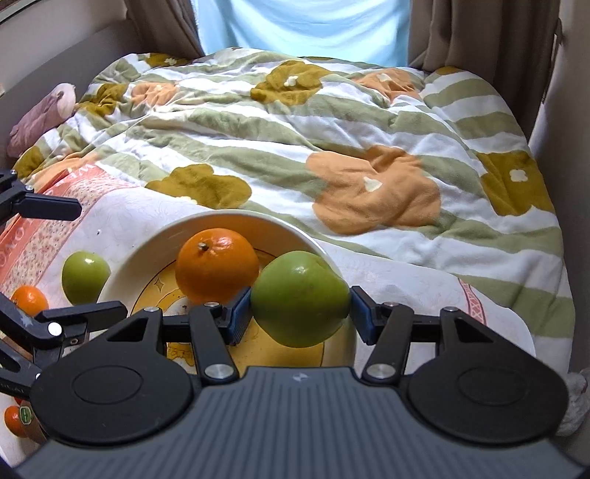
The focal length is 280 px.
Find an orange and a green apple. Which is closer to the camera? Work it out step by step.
Orange: at (218, 263), depth ≈ 17.4 cm
Green apple: at (299, 301), depth ≈ 11.8 cm
Depths: 11.8 < 17.4
Closer to the camera: green apple
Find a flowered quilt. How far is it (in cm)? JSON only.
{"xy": [408, 165], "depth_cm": 54.3}
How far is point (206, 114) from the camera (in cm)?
73.9
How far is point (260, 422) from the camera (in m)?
0.042
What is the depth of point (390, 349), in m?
0.067
